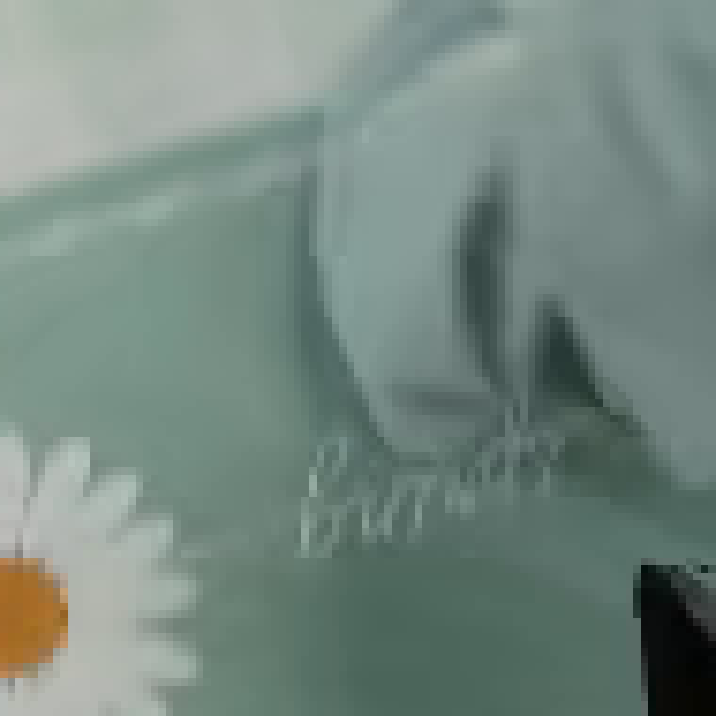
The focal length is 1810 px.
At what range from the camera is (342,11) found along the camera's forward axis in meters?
0.607

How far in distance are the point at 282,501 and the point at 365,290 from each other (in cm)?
7.2

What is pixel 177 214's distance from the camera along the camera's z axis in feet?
1.911

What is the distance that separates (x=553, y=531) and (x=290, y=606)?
0.090 m

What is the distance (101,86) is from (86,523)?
142mm

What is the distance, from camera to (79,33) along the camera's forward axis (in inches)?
23.14

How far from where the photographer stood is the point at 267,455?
0.574 metres

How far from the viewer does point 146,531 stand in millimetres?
562

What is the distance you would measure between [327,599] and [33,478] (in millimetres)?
99

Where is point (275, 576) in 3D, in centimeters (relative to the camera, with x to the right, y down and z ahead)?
(-2.6, 6.9, 56.8)

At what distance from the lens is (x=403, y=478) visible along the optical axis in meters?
0.581

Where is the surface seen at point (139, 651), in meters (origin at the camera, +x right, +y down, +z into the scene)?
(-0.067, 0.090, 0.556)

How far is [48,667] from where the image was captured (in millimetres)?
550

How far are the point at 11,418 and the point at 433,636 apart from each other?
5.88 inches

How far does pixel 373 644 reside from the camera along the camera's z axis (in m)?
0.570

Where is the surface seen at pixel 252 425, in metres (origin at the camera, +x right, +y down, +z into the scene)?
(-0.033, 0.022, 0.574)

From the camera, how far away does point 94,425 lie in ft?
1.853

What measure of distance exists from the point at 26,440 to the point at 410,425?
0.400 ft
